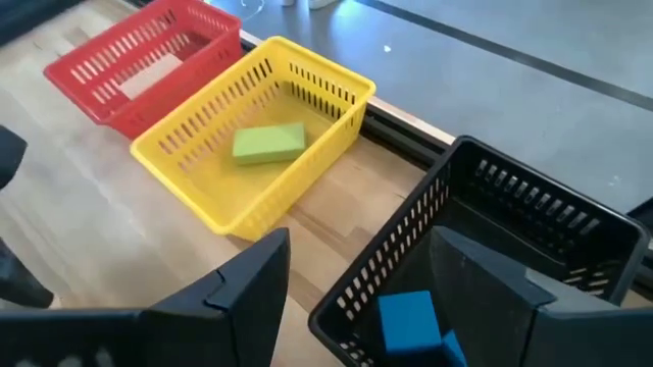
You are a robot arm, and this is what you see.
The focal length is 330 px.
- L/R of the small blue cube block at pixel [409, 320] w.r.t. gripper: Right.
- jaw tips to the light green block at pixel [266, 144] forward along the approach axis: 6.9 in.
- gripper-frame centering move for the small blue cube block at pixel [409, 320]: 1.3 in to the right, 3.1 in down.
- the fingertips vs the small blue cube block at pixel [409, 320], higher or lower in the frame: Higher.
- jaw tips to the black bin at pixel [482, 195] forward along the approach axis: 4.7 in.
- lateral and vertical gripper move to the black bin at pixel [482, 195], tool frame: 3.8 in to the right, 1.3 in down.
